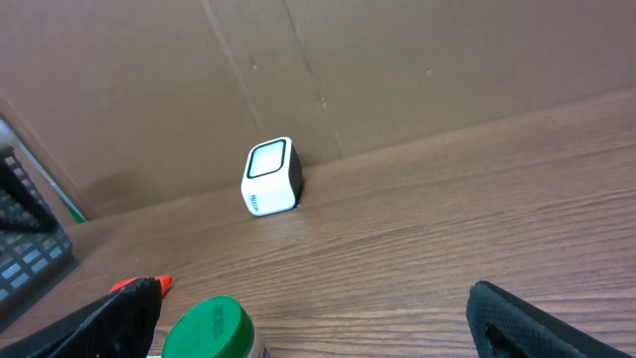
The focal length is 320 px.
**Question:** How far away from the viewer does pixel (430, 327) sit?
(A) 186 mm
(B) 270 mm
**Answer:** B

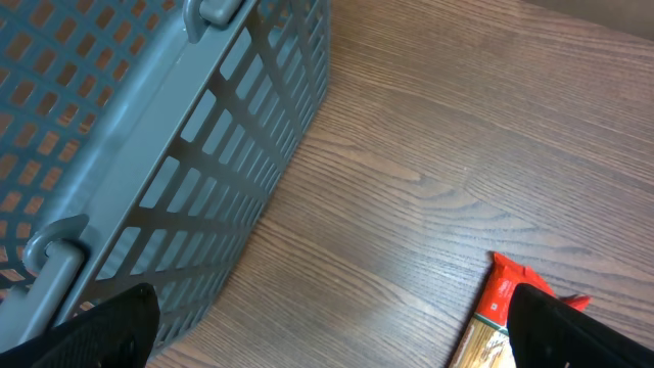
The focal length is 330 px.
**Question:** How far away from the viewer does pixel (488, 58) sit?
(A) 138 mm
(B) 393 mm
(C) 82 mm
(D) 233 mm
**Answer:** B

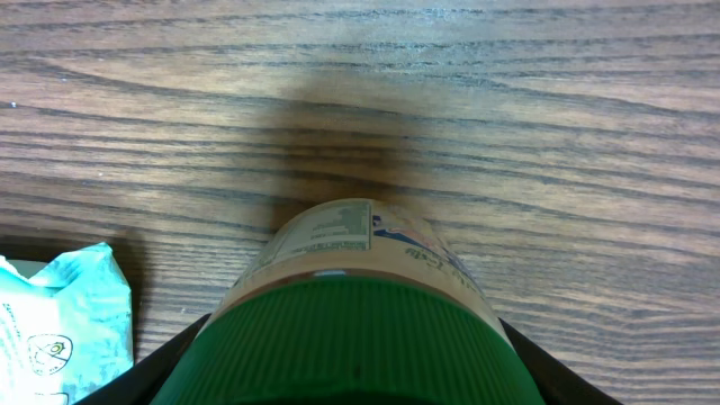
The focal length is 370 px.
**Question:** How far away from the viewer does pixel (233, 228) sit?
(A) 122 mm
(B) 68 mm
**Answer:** A

